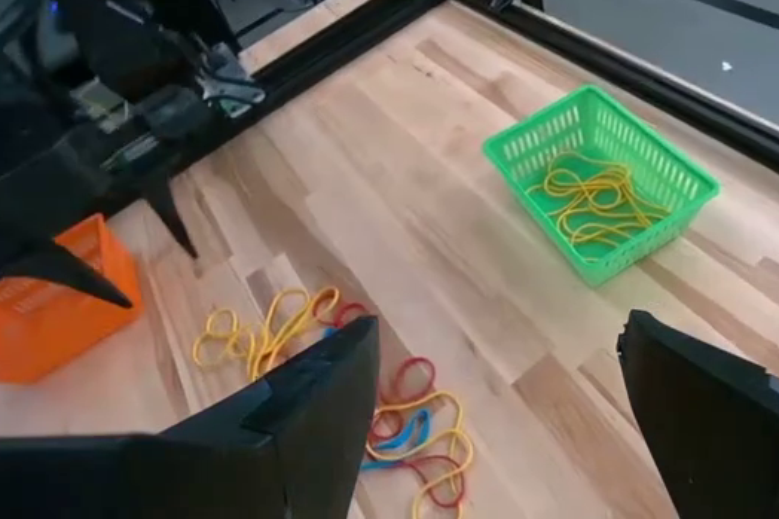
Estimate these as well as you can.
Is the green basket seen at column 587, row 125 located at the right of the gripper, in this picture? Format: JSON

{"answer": true}

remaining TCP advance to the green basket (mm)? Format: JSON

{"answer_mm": 349}

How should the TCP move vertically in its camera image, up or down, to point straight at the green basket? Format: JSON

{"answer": "up"}

